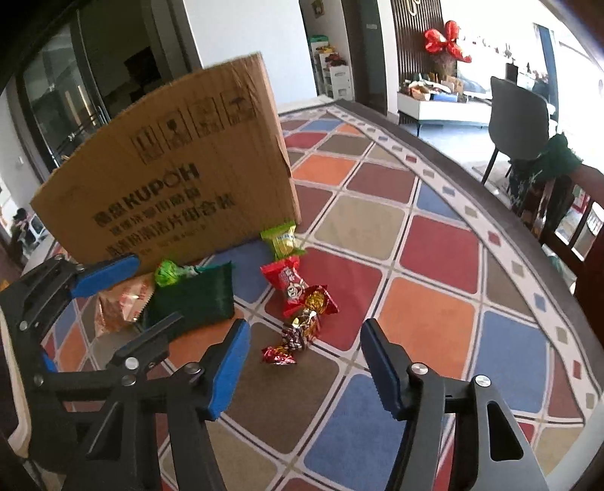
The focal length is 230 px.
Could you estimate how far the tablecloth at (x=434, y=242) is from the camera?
175 millimeters.
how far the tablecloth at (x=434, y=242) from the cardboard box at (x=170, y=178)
210 millimeters.
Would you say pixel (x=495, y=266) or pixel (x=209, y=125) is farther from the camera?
Pixel (x=495, y=266).
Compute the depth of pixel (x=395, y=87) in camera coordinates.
1815 millimeters.
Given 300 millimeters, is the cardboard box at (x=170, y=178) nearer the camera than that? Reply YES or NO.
YES.
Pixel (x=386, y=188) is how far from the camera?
228 millimeters.
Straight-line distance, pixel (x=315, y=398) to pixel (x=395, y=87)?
2718 millimeters.
